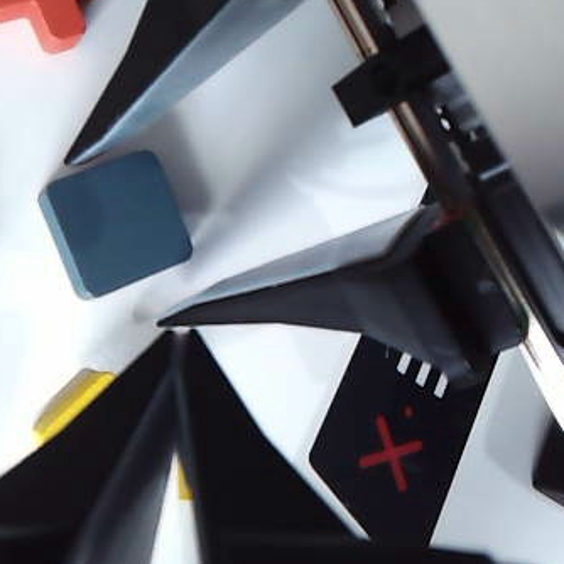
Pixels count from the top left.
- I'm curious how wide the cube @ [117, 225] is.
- 38 mm
